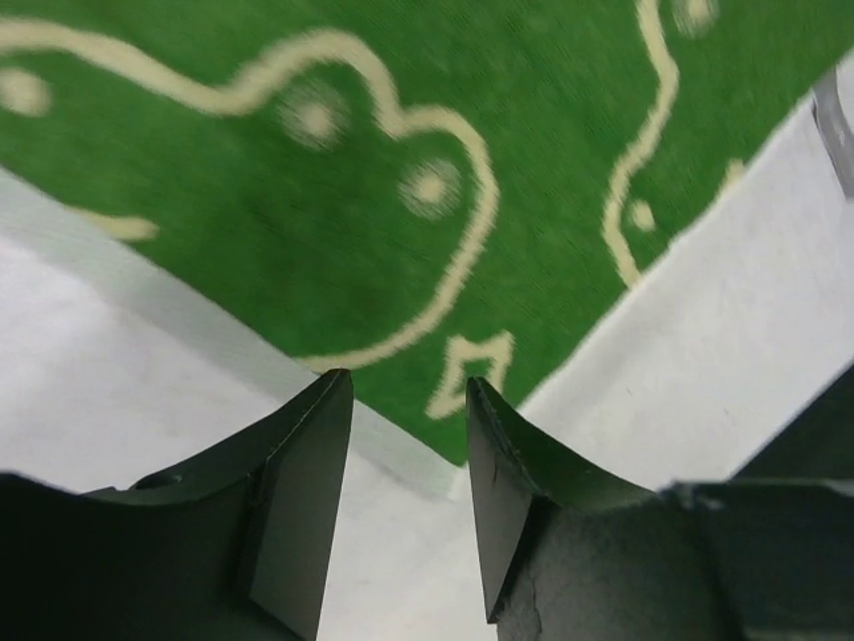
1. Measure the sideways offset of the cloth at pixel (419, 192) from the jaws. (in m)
right by 0.002 m
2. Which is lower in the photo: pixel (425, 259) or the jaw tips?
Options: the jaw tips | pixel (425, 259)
the jaw tips
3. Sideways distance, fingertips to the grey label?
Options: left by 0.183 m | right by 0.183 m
right by 0.183 m
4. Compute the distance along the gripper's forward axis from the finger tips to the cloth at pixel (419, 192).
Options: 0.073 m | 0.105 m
0.073 m
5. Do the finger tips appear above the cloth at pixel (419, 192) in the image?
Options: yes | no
no
